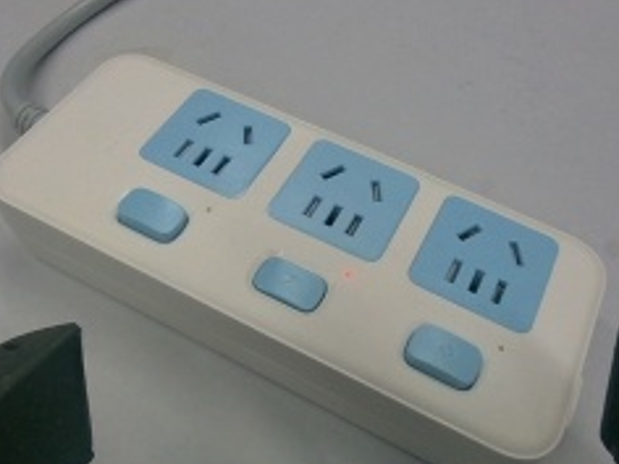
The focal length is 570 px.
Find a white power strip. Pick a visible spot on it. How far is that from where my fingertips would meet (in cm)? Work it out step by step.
Where the fingertips would meet: pixel (340, 344), depth ≈ 11.2 cm
White power strip: pixel (305, 255), depth ≈ 14.9 cm
Forward = object depth − fingertip depth = 14.9 − 11.2 = 3.7 cm
Right of the fingertips ≈ -0.6 cm
Down from the fingertips ≈ -2.1 cm
Distance = √(forward² + right² + down²) = √(3.7² + (-0.6)² + (-2.1)²) = 4.3 cm
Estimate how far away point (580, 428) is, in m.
0.161
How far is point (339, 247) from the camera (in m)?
0.151
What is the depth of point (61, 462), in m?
0.083
